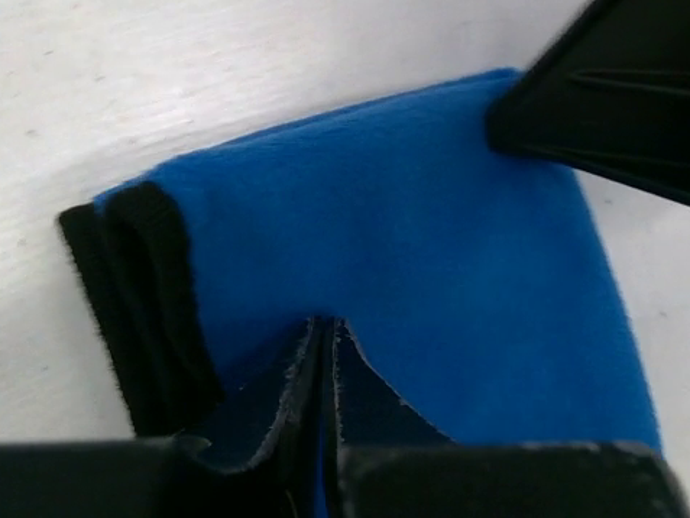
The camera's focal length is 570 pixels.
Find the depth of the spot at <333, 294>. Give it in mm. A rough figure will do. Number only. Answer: 154
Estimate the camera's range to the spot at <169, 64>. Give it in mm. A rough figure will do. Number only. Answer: 151
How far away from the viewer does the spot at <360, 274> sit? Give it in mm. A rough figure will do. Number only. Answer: 157
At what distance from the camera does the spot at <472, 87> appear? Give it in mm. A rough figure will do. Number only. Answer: 172
